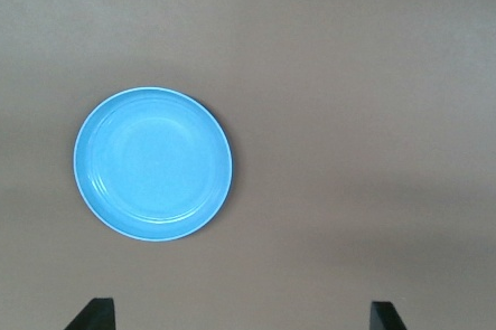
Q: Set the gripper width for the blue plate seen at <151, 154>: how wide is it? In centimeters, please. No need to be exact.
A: Approximately 20 centimeters.
